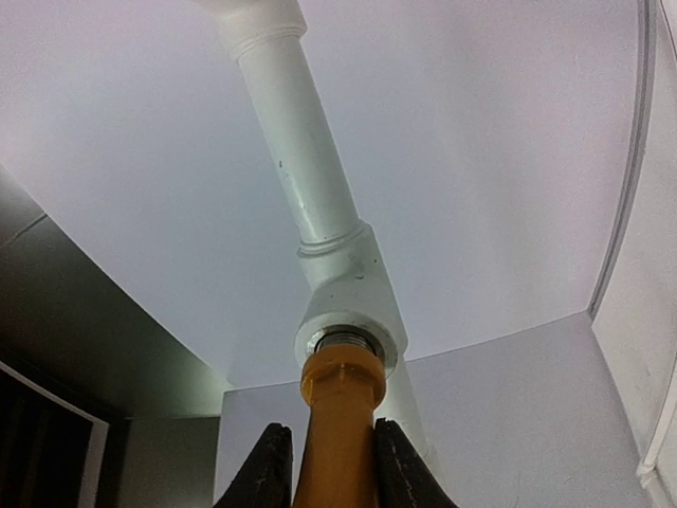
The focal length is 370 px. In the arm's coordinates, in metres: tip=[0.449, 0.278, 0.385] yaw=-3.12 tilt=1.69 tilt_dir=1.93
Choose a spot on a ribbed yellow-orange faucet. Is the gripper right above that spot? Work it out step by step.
Ribbed yellow-orange faucet: at (344, 376)
Where the gripper would land: (372, 433)
Error right in the picture ≈ -0.003 m
Error up in the picture ≈ -0.017 m (as if seen from straight overhead; perspective puts the point's pixel above the landing spot)
Picture right, in the arm's axes = (cos(yaw), sin(yaw)) = (cos(-3.12), sin(-3.12)) = (-1.000, -0.022)
Picture up, in the arm's axes = (-sin(yaw), cos(yaw)) = (0.022, -1.000)
Move = error right × picture right + error up × picture up = -0.003 × (-1.000, -0.022) + (-0.017) × (0.022, -1.000) = (0.003, 0.017) m
Goal = tip + move = (0.449, 0.278) + (0.003, 0.017) = (0.452, 0.295) m
Length of the move = √(0.003² + 0.017²) = 0.017 m
Lined up (within 0.02 m)? 0.017 < 0.02, so yes
